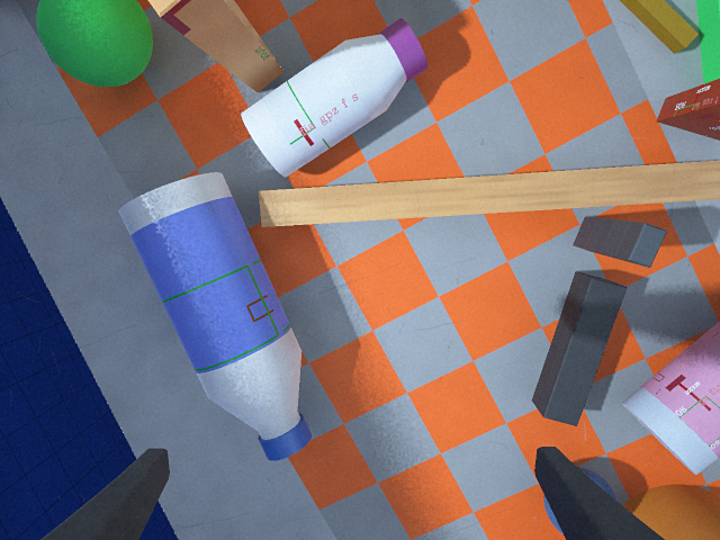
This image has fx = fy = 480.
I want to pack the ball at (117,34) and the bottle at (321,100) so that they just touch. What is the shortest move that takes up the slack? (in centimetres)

6 cm

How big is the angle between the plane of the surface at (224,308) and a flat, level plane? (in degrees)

22 deg

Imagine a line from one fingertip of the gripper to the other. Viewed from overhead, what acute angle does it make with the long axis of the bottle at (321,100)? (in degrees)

33 deg

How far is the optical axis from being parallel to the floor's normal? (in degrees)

9 deg

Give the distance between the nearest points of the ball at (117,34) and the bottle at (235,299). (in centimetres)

7 cm

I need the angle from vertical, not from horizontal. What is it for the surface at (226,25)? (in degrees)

0 deg

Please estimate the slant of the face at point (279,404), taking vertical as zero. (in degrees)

46 deg

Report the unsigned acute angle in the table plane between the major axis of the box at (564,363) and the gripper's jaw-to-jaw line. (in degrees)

76 deg

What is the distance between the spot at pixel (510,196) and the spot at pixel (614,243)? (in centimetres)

6 cm

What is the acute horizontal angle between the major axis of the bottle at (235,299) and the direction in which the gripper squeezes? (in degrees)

67 deg

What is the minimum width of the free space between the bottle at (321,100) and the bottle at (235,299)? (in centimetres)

3 cm

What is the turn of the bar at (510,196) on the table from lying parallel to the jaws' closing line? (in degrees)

4 deg

